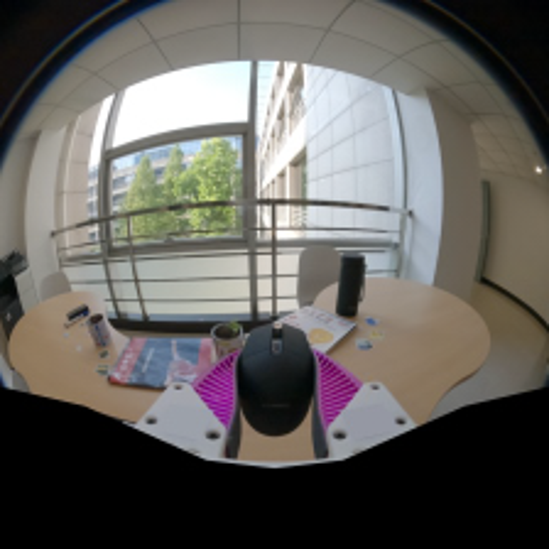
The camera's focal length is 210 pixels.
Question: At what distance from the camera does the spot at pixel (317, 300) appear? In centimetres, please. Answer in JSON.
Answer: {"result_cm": 83.3}

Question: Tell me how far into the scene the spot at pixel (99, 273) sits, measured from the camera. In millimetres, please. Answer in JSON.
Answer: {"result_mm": 1729}

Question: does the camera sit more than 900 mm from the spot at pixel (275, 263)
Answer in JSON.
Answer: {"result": true}

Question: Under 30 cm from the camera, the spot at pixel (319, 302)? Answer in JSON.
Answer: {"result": false}

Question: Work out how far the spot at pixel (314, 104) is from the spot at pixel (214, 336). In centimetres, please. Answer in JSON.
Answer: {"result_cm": 495.0}

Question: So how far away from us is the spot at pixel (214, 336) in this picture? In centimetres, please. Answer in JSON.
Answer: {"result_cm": 46.8}

